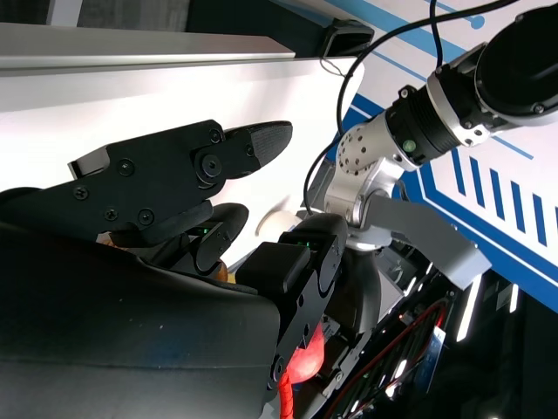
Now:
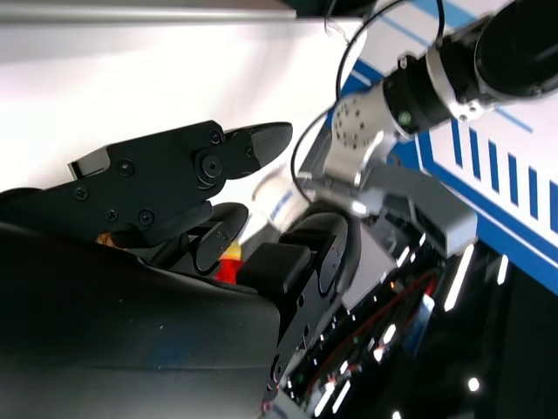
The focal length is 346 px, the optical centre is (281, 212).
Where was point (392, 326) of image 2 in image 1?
[403, 360]
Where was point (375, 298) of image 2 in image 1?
[383, 331]
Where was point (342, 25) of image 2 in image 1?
[338, 64]
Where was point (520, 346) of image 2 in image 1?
[540, 380]
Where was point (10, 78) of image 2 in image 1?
[20, 120]
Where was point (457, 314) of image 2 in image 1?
[470, 345]
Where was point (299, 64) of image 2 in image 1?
[299, 99]
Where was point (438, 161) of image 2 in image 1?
[440, 189]
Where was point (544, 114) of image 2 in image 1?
[543, 142]
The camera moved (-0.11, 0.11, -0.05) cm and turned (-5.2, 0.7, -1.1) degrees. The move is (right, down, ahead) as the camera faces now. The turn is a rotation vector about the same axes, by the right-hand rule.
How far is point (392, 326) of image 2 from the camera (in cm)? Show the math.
Match in image 1: (403, 360)
Lens distortion: small
Without the rotation = (403, 360) rotated by (5.2, -0.7, 1.1) degrees = (392, 326)
Shift in x = 392 - 392 = 0 px, too small to triangulate
Depth by eye ≈ 327.2 cm
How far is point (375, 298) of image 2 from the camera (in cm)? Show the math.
Match in image 1: (383, 331)
Lens distortion: small
Without the rotation = (383, 331) rotated by (5.2, -0.7, 1.1) degrees = (374, 298)
Shift in x = 374 - 375 = -1 px, too small to triangulate
Depth by eye ≈ 370.7 cm
